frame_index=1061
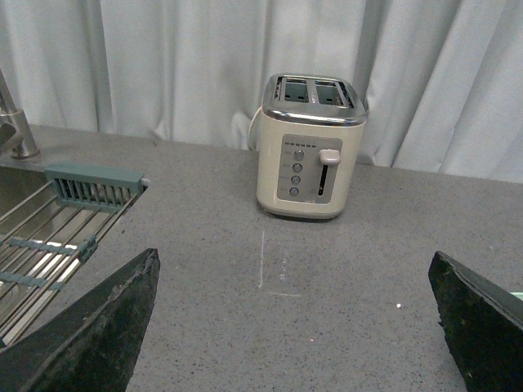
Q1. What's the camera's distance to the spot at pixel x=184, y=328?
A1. Estimated at 0.36 m.

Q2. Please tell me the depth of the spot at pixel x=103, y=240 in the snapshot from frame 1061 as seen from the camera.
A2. Maybe 0.47 m.

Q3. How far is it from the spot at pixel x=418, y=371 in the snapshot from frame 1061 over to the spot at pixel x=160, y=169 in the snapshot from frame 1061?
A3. They're about 0.55 m apart.

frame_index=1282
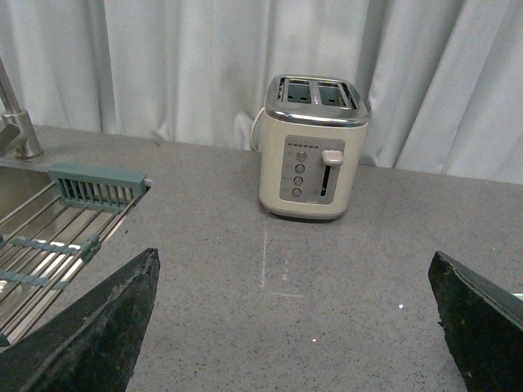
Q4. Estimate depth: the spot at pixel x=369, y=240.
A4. 0.51 m.

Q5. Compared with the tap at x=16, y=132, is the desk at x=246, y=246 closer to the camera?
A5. yes

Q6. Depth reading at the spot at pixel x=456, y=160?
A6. Close to 0.69 m.

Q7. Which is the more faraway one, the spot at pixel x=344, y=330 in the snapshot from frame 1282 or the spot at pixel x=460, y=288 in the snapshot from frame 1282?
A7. The spot at pixel x=344, y=330 in the snapshot from frame 1282 is further away.

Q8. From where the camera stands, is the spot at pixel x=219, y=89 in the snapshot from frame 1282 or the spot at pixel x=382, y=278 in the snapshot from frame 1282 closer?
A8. The spot at pixel x=382, y=278 in the snapshot from frame 1282 sits closer.

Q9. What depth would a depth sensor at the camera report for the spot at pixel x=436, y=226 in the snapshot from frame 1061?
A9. It's 0.55 m away.

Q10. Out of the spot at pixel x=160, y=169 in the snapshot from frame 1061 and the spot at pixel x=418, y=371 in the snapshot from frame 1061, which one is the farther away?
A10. The spot at pixel x=160, y=169 in the snapshot from frame 1061 sits farther back.

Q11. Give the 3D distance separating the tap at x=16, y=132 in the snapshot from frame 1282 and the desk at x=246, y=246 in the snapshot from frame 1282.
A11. 0.52 m

